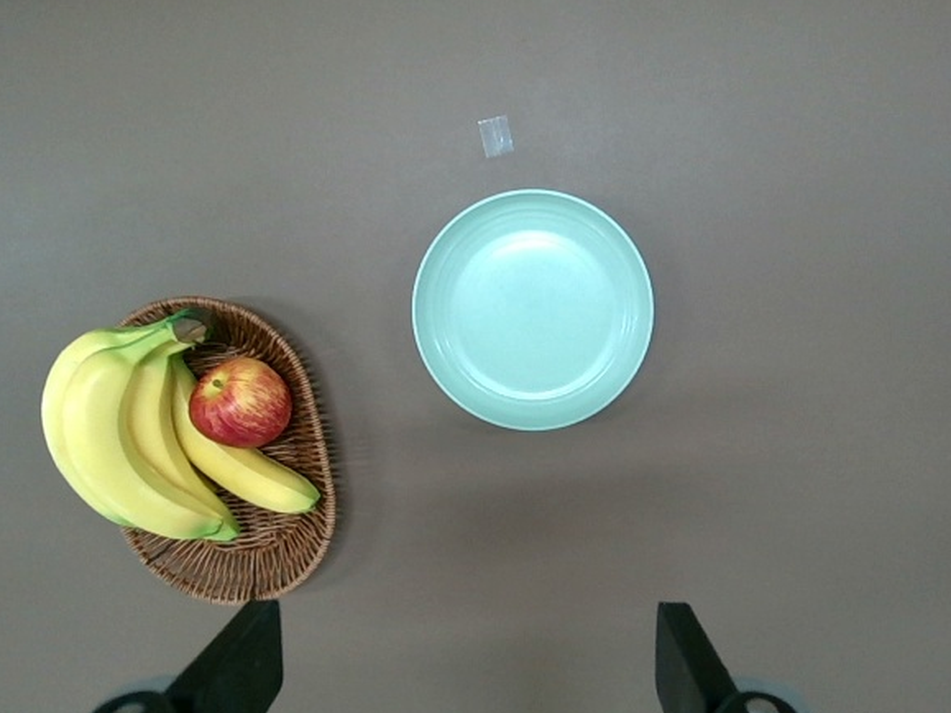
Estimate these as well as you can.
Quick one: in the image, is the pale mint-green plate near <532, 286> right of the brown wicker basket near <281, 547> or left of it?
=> right
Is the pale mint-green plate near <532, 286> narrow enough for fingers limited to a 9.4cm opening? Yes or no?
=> no
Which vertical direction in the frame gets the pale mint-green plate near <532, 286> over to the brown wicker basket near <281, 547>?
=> down
